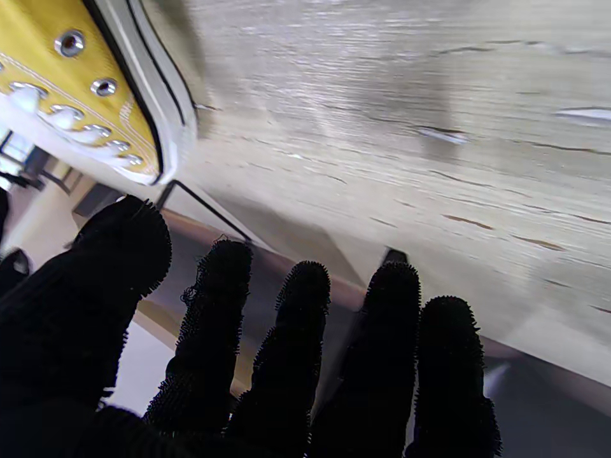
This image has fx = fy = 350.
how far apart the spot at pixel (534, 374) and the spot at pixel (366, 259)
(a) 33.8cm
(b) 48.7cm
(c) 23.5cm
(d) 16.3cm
(c) 23.5cm
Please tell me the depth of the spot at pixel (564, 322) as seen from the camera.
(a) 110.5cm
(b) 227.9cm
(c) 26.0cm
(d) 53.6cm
(c) 26.0cm
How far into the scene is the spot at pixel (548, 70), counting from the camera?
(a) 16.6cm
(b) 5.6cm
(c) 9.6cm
(c) 9.6cm
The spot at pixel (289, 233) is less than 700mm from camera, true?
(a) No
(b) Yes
(b) Yes
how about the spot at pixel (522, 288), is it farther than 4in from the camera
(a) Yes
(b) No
(a) Yes
